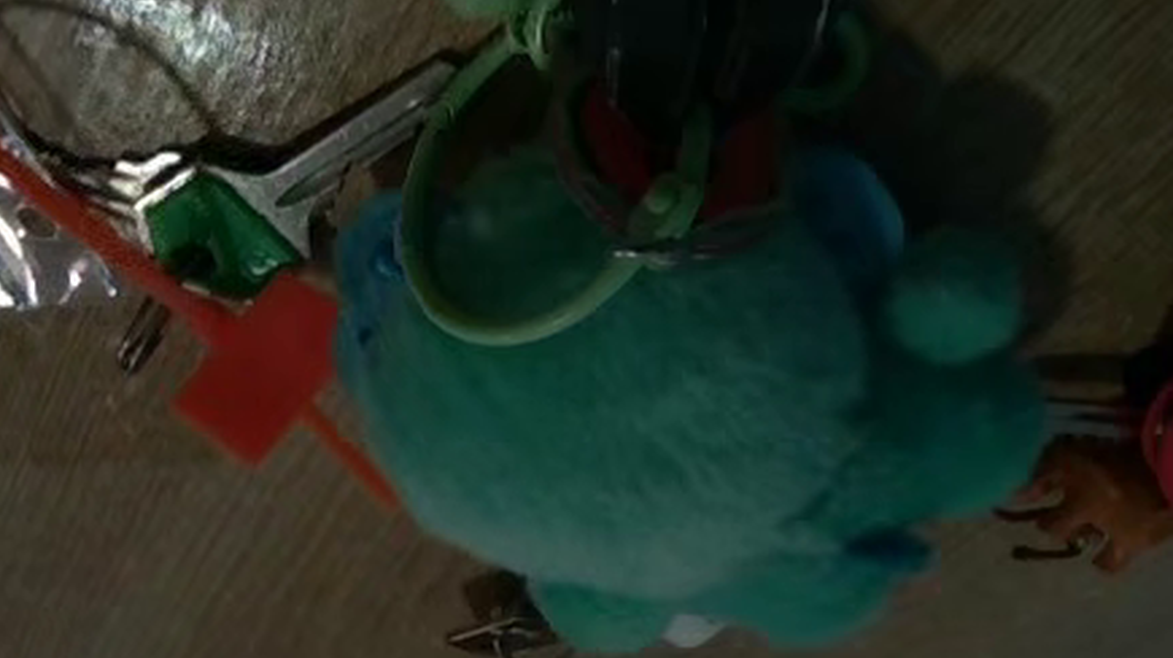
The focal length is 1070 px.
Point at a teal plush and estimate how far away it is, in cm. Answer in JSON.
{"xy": [732, 449], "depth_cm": 12.7}
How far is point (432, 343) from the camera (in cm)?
13.9
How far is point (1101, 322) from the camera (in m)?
0.19
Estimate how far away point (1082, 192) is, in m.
0.17
